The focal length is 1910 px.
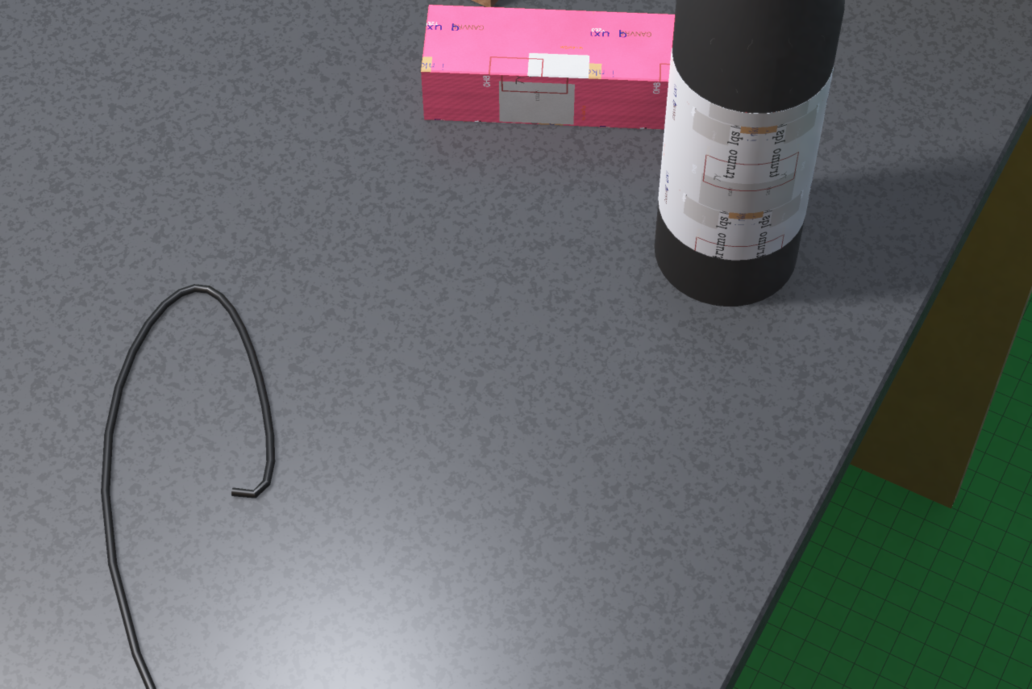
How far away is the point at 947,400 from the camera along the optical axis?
1840 mm

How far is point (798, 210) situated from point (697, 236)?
52 mm

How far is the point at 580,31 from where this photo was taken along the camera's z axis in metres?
1.055

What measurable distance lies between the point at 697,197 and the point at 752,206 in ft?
0.089

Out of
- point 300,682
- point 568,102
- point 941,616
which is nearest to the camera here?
point 300,682

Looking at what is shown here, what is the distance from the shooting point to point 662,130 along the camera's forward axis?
1067mm

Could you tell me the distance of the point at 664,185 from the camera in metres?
0.960

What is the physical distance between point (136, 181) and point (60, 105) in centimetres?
7.5

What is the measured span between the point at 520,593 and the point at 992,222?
0.856 metres

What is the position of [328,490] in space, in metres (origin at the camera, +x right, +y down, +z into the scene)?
(-0.092, 0.072, 0.934)

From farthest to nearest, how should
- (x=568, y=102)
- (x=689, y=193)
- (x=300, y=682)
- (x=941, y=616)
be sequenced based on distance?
(x=941, y=616) → (x=568, y=102) → (x=689, y=193) → (x=300, y=682)

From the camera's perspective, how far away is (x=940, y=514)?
1.971 meters

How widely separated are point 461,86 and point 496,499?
0.246 meters

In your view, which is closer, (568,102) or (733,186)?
(733,186)

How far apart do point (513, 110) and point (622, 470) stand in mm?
232

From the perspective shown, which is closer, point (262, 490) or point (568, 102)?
point (262, 490)

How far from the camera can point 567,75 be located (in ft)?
3.399

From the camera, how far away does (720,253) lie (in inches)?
37.85

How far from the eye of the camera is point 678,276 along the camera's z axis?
0.995 meters

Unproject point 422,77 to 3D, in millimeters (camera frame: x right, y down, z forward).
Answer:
(-51, -145, 1043)

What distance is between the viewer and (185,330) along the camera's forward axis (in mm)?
990

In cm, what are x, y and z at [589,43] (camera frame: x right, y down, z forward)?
(4.1, -16.5, 105.0)

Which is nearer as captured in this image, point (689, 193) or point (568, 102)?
point (689, 193)
